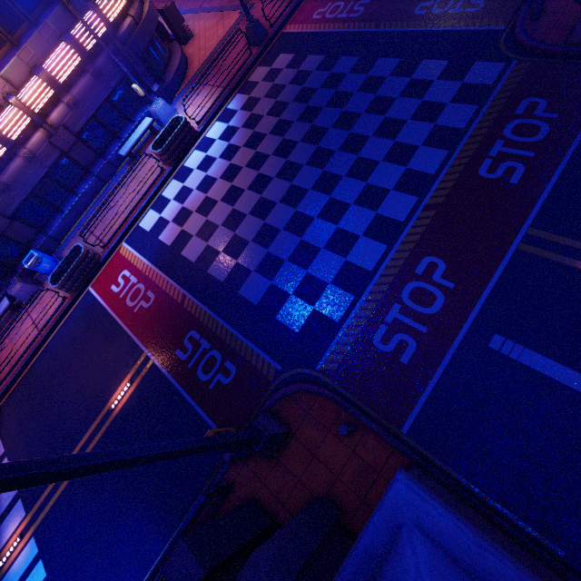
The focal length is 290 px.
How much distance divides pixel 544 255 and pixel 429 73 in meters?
7.77

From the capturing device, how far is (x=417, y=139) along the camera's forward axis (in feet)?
31.7

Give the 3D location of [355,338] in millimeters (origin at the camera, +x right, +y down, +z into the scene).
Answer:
(1810, 1329, 8102)

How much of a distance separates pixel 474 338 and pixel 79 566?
13.2 meters

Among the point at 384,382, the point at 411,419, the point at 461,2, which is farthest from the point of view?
the point at 461,2

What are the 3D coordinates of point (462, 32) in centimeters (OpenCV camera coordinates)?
(624, -936, 1053)

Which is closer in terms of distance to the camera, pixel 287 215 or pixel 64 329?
pixel 287 215

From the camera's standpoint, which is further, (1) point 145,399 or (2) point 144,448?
(1) point 145,399

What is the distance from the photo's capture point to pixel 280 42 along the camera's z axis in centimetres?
1484

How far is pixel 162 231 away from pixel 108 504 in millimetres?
10202

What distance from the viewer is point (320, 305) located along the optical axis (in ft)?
29.0

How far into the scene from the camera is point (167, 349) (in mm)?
10508

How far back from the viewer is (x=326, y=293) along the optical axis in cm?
891

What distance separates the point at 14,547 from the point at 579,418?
670 inches

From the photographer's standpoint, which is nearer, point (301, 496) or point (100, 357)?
point (301, 496)

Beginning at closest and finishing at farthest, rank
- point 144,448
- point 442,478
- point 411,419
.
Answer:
point 144,448 < point 442,478 < point 411,419

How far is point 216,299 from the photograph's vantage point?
412 inches

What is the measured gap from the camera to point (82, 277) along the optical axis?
1345 centimetres

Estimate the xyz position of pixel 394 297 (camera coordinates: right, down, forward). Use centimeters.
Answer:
(290, 19, 809)

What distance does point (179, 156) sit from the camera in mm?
14312

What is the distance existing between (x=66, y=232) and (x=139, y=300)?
7769 mm

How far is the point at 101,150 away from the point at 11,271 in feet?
25.8

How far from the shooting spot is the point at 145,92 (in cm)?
1462
